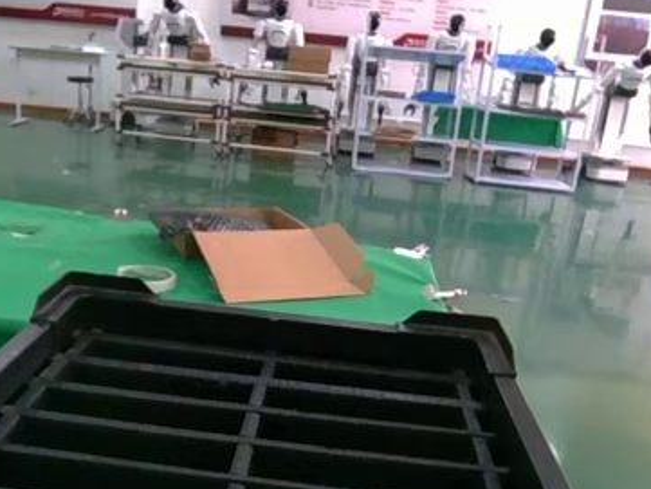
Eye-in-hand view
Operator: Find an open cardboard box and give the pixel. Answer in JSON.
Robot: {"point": [267, 257]}
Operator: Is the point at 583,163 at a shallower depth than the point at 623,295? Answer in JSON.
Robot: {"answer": false}
